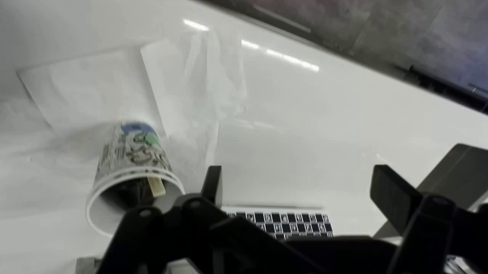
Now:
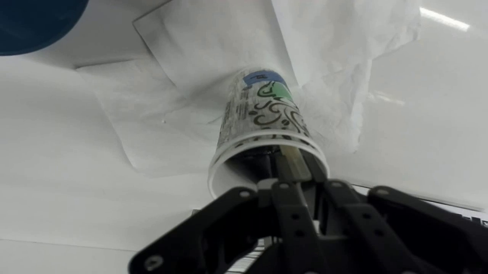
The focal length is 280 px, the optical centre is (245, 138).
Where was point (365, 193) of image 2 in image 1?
[234, 212]
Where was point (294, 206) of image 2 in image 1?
on the gripper
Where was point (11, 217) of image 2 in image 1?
out of view
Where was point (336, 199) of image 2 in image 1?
on the gripper
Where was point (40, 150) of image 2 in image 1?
out of view
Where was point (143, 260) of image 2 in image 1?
on the gripper
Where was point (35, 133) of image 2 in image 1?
out of view
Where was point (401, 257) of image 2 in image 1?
on the gripper
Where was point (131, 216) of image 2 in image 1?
out of view
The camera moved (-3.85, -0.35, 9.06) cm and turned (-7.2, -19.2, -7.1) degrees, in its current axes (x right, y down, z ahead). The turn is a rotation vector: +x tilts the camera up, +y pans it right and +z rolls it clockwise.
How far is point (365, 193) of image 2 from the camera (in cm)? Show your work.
Same point in image 1: (234, 212)
Lens distortion: small
With the camera's turn undone = (234, 212) rotated by (7.2, 19.2, 7.1) degrees = (322, 181)
Shift in x = 322 - 365 = -43 px
Pixels from centre = 322 - 245 = 77 px
Depth = (focal length · move right - pixels from centre · move ahead) / shift = (280 · (-3.85) - 77 · 9.06) / (-43) = (-1078 - 697.62) / (-43) = -1775.62 / (-43) = 41.3 cm
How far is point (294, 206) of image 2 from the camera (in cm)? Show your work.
Same point in image 1: it moves with the camera, so can't triangulate
Estimated depth ≈ 10.5 cm
